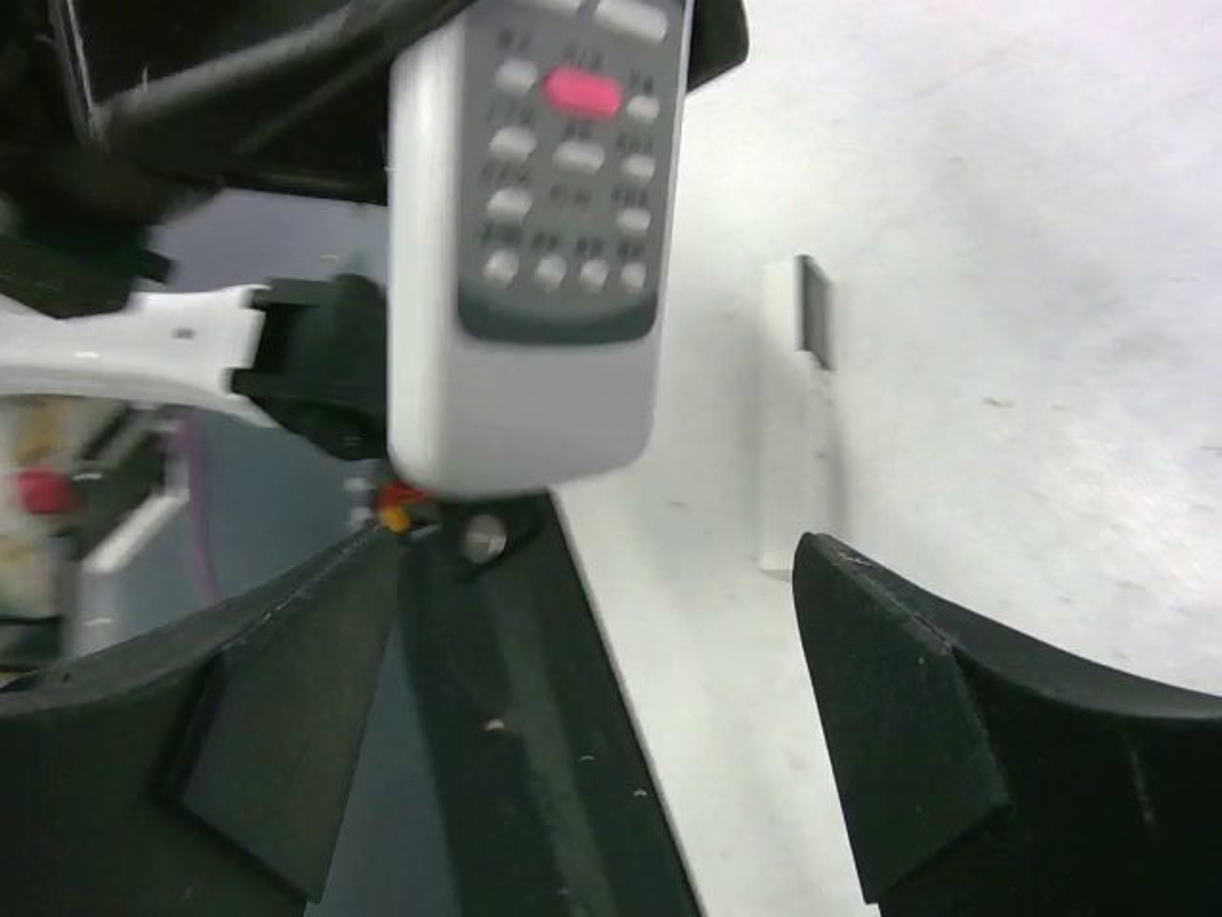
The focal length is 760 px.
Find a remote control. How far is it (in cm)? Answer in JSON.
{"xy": [537, 109], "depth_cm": 12.0}
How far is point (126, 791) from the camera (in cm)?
6.7
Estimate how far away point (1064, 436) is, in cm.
29.2
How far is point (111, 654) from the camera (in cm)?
8.6
